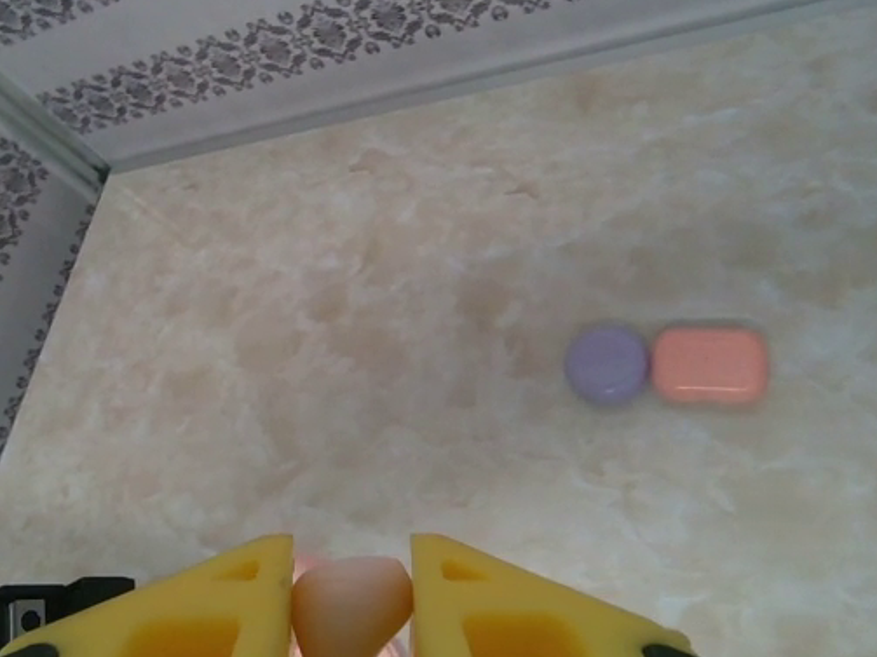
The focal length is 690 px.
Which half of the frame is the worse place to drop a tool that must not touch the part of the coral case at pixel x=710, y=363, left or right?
right
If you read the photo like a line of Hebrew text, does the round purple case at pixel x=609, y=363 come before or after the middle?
before
